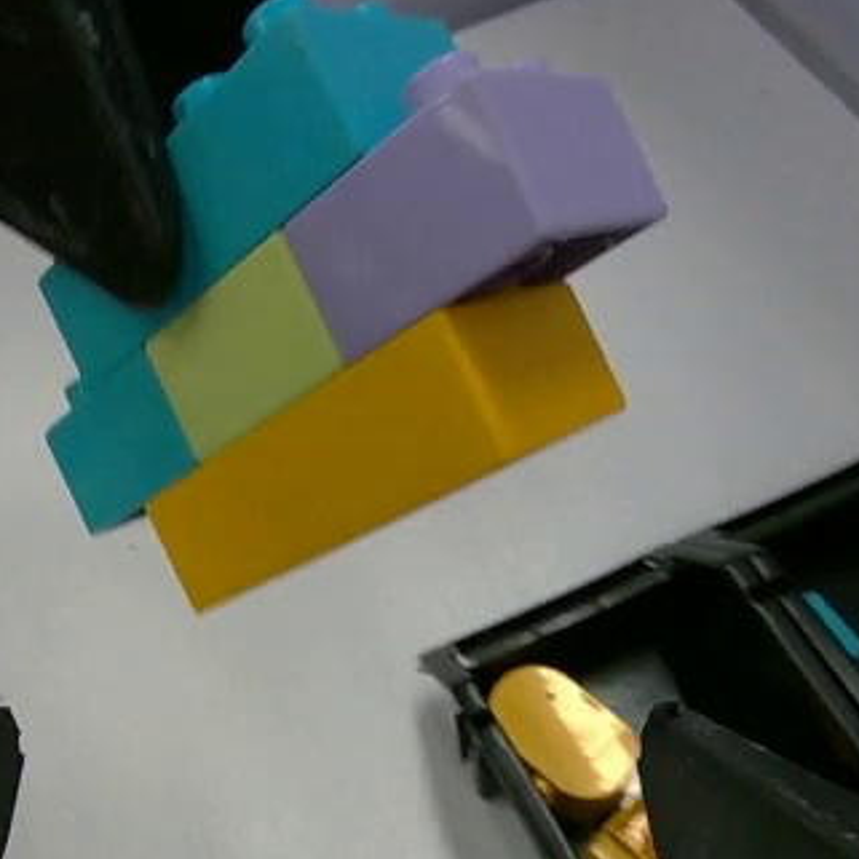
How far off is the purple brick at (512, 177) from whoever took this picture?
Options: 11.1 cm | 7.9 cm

11.1 cm

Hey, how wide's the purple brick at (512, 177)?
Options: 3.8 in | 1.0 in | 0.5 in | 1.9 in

1.0 in

